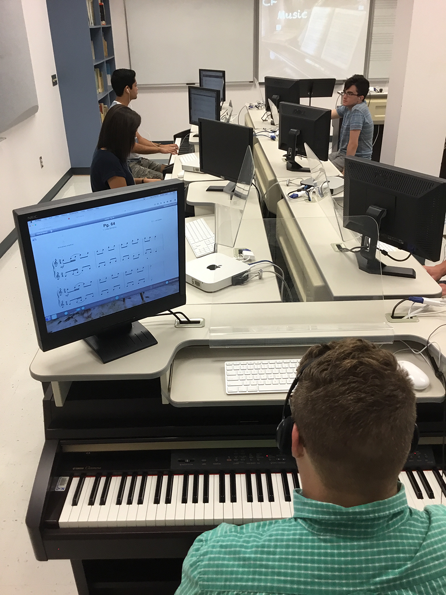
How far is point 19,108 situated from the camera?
438 centimetres

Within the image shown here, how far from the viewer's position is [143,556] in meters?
1.29

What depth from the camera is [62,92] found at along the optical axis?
19.5 ft

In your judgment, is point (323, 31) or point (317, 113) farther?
point (323, 31)

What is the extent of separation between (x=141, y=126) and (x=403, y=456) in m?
7.42

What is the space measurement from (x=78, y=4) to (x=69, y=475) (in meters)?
5.73

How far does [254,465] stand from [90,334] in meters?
0.59

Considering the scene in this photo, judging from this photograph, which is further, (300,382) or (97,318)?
(97,318)

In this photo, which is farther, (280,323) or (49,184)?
(49,184)

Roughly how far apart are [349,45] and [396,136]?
3191 mm

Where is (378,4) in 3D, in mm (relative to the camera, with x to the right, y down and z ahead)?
(2166, -4078, 6781)

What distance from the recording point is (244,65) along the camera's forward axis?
23.3 feet

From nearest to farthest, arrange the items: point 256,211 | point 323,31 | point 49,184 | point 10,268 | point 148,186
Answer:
point 148,186
point 256,211
point 10,268
point 49,184
point 323,31

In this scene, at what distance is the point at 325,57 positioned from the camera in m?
7.16

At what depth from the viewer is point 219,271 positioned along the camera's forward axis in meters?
1.94

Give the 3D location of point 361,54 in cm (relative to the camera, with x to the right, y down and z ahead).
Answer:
(202, -355, 711)

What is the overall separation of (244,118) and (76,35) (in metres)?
2.16

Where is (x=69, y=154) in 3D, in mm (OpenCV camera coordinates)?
(-1968, -1827, 6230)

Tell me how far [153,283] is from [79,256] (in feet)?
0.83

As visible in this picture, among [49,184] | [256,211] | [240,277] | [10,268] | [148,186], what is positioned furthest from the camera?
[49,184]

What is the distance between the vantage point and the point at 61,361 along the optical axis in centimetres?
135

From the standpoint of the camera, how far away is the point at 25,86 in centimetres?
455

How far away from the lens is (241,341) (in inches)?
56.8
